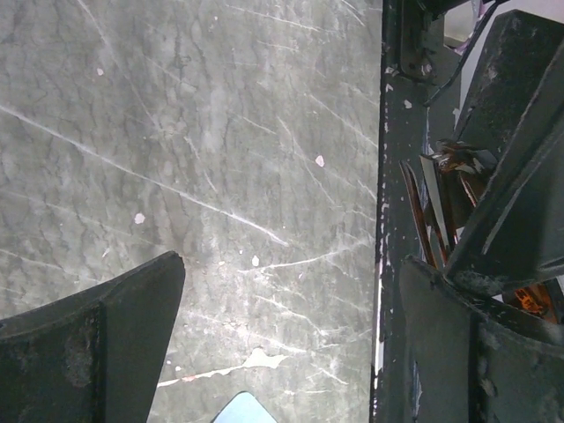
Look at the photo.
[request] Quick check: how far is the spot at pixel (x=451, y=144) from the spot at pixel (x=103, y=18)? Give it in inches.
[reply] About 9.6 inches apart.
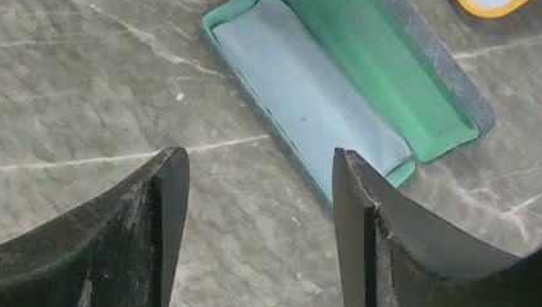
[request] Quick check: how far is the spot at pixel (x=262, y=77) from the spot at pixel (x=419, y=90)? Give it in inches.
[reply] About 3.9 inches apart.
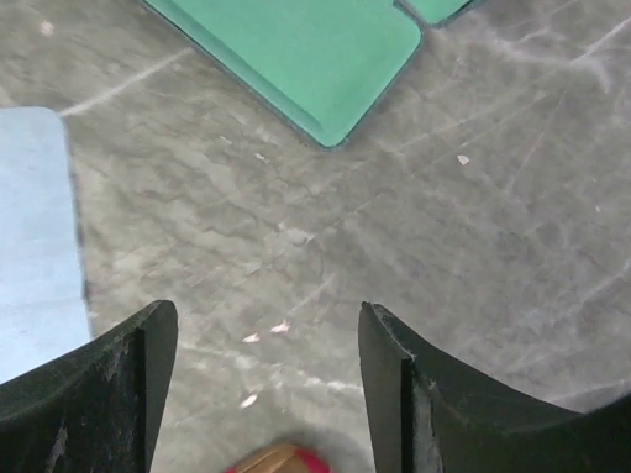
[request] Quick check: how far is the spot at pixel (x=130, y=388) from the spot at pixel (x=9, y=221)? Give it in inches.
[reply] About 6.3 inches apart.
